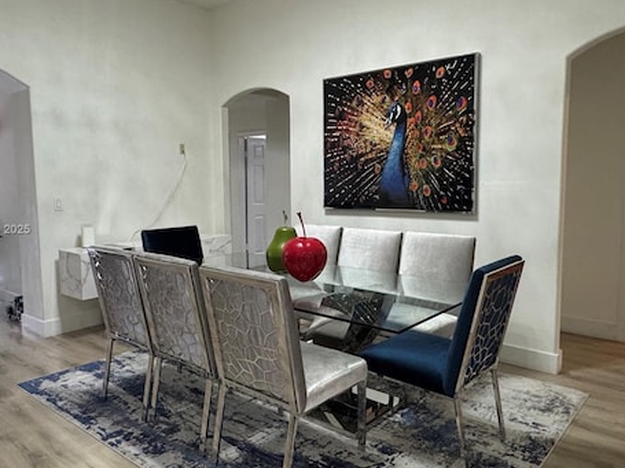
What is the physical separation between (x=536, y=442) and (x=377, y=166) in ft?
7.86

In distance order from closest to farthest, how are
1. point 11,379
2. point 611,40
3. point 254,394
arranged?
1. point 254,394
2. point 11,379
3. point 611,40

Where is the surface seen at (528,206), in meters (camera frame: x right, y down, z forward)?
(1.50, -0.19, 3.59)

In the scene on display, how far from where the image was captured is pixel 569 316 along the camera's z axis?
14.9ft

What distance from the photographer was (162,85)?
202 inches

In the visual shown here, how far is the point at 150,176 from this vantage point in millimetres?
5086

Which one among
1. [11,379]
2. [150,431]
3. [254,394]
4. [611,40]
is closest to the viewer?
[254,394]

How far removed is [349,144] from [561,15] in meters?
1.81

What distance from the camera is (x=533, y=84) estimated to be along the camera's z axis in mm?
3495

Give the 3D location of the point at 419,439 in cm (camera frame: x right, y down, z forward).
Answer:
(55, 107, 264)

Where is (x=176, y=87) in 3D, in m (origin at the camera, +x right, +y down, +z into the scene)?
(-1.43, -1.55, 5.26)

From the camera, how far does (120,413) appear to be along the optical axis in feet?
9.61

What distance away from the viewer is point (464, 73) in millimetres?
3733

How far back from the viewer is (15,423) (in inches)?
111

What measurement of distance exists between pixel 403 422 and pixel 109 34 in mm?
4204

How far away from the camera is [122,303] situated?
291 cm

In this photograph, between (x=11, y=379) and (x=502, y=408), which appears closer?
(x=502, y=408)

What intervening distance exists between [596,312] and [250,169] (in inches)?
182

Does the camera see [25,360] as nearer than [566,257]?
Yes

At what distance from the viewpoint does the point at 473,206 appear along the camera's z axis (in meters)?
3.81

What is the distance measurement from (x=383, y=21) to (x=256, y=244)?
395 centimetres

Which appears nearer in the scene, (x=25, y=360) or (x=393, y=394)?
(x=393, y=394)

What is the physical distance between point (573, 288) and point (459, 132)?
1.85 meters
